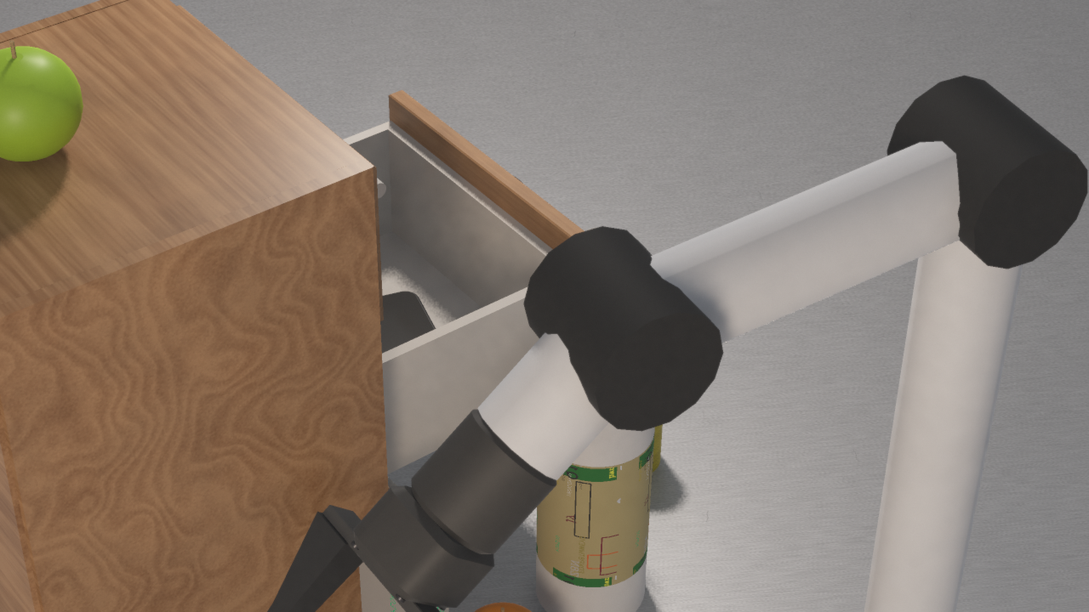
Question: How far does the camera sit from the point at (594, 187)?
Answer: Maybe 1813 mm.

Question: Who is nearer to the camera, the point at (658, 457) or the point at (530, 431)?
Answer: The point at (530, 431) is closer.

Question: Where along the depth axis is the point at (1018, 150), counting from the camera?
Answer: Around 921 mm.

Question: I'm trying to tell which is farther from the camera, the point at (131, 494) or the point at (732, 346).
Answer: The farther one is the point at (732, 346).

Question: Work out how far the point at (886, 500) is from the camera's viewpoint.
Answer: Close to 1087 mm.

Question: need distance the point at (594, 187) to the point at (886, 500)
Answer: I'd say 767 mm.

